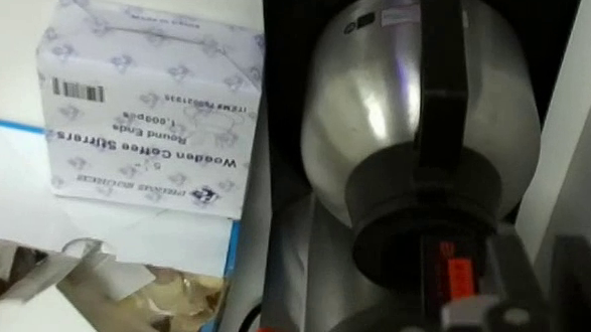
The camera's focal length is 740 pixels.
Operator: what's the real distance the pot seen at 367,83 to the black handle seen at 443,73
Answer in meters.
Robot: Roughly 0.085 m.
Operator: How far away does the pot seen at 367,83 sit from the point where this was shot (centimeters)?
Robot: Its depth is about 46.5 cm.
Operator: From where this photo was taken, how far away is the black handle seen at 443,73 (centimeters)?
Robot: The black handle seen at 443,73 sits about 38.7 cm away.
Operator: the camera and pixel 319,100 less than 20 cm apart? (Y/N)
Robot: N
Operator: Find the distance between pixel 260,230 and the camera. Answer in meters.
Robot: About 0.643 m from the camera.
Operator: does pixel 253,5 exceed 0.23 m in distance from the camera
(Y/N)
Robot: Y
